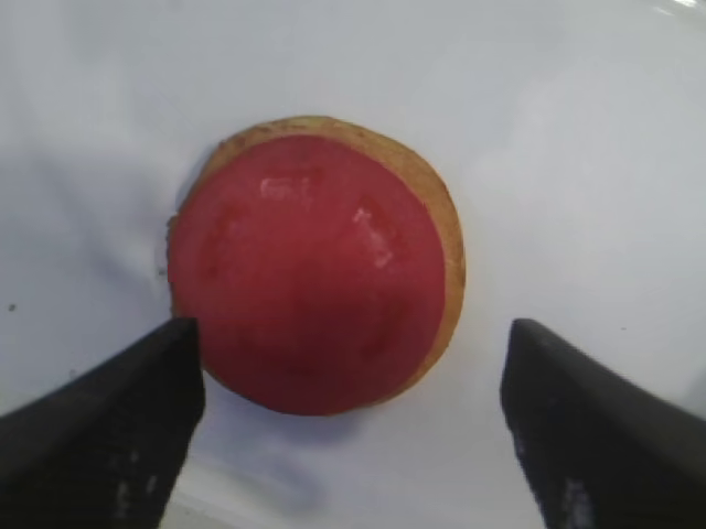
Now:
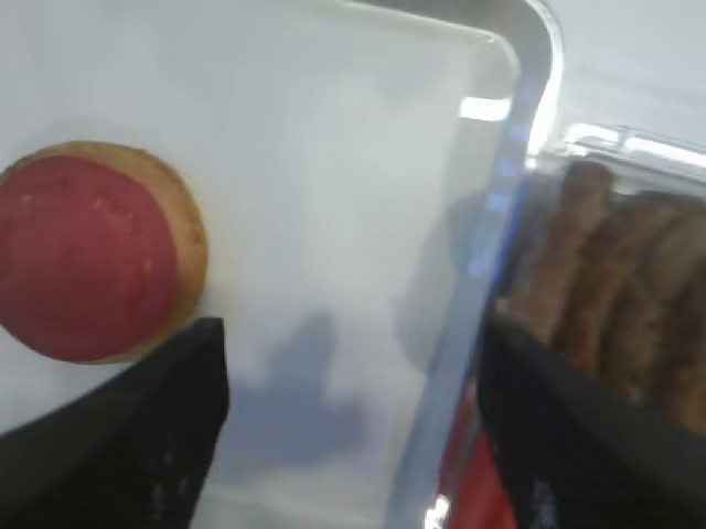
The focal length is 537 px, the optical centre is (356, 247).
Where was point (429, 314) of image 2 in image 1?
out of view
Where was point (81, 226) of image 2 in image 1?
[328, 238]
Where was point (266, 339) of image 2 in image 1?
[496, 413]
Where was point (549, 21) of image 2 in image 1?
out of view
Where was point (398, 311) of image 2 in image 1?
hidden
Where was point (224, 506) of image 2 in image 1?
out of view
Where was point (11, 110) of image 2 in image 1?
[234, 54]
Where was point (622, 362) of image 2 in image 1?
out of view
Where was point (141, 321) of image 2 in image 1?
[375, 375]
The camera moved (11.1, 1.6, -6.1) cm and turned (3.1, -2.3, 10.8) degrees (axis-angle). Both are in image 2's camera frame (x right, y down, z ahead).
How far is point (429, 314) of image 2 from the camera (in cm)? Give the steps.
In image 1: out of view, so can't triangulate
Estimated depth ≈ 24.7 cm
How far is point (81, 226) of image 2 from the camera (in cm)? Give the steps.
In image 1: (328, 238)
Lens distortion: small
Corrected for the turn = (328, 238) rotated by (-3.1, 2.3, -10.8) degrees = (351, 270)
Parallax in x = 351 - 81 = 270 px
Pixels from centre = 351 - 356 = -5 px
Depth = (focal length · move right - pixels from centre · move ahead) / parallax = (537 · 11.1 - (-5) · (-6.1)) / 270 = (5960.7 - 30.5) / 270 = 5930.2 / 270 = 22.0 cm
